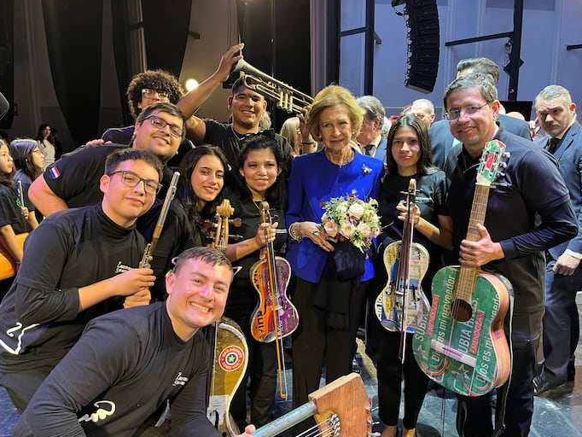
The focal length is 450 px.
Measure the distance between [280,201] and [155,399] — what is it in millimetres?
1289

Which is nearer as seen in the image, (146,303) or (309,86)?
(146,303)

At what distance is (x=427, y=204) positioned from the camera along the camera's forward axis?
237cm

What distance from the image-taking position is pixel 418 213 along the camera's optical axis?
7.35 ft

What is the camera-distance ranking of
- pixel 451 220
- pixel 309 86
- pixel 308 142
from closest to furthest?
pixel 451 220 → pixel 308 142 → pixel 309 86

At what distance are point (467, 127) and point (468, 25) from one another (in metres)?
7.38

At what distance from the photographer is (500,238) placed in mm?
2114

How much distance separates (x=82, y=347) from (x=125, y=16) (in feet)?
19.0

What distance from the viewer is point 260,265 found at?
234cm

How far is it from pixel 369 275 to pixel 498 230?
0.67 meters

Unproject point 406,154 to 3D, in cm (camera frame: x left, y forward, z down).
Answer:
(-60, 234, -33)

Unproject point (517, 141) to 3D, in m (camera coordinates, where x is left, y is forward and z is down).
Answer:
(-1.04, 2.07, -0.35)

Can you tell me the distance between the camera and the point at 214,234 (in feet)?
7.56

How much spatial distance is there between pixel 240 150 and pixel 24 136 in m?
5.41

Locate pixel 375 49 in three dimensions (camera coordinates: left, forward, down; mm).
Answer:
(-1547, 8321, -3107)

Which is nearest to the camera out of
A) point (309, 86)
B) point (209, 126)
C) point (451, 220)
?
point (451, 220)

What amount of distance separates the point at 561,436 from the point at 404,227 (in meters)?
1.77

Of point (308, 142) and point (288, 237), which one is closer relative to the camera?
point (288, 237)

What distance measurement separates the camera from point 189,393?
5.58ft

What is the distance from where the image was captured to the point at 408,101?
8559 mm

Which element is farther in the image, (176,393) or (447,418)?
(447,418)

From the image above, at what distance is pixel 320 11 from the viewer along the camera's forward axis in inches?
247

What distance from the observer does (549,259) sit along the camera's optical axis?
3.63 metres
